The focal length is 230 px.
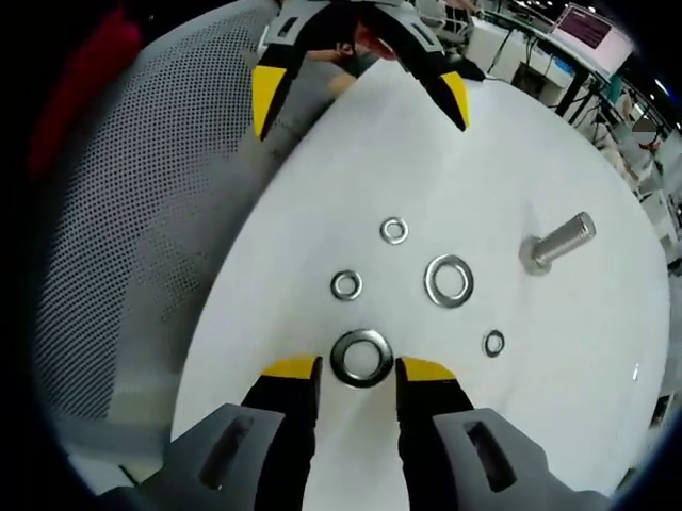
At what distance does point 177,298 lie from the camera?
0.523 ft

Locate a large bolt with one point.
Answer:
(556,243)

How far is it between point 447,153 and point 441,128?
41mm

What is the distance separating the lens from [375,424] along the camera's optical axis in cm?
11.2

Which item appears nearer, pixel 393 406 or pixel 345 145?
pixel 393 406

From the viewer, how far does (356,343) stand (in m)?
0.129

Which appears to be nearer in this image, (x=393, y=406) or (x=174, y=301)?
(x=393, y=406)

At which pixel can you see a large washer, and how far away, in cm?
(361, 357), 12.7 cm

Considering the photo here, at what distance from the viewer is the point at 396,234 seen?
5.94 inches

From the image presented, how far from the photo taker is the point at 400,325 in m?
0.132

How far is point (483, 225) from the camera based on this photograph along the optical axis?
6.01 inches

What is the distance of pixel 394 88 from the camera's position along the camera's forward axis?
0.707 feet

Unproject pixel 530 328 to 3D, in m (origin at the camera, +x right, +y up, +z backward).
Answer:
(0.138, -0.051, -0.125)

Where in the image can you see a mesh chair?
[129, 213]

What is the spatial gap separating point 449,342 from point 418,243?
69 millimetres

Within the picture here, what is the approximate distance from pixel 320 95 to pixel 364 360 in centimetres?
25.9

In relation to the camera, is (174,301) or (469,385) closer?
(469,385)

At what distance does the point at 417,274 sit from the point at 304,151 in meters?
0.138

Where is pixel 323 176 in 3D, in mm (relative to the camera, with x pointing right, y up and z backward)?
(-20, 67, -169)

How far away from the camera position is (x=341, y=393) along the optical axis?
12.0 cm
